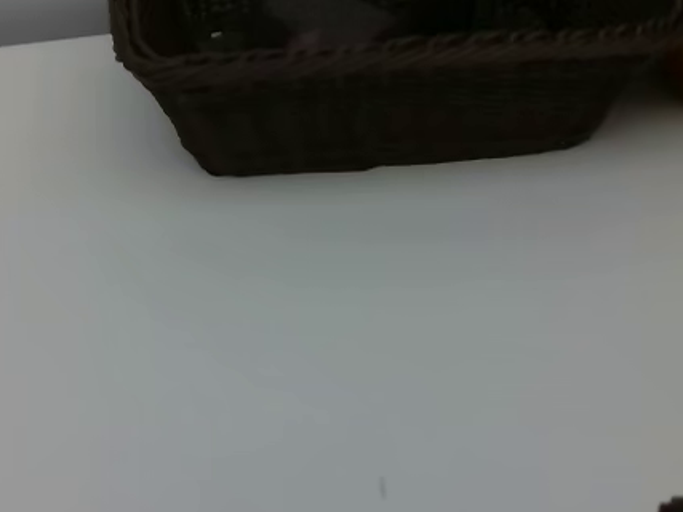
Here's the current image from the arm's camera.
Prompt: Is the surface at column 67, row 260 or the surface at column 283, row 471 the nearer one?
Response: the surface at column 283, row 471

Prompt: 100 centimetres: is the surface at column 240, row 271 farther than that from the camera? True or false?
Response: false

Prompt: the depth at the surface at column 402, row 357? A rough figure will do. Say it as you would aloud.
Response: forty-eight centimetres

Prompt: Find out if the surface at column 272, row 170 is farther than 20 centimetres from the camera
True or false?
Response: true

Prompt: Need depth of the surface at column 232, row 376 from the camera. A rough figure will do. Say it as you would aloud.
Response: forty-seven centimetres

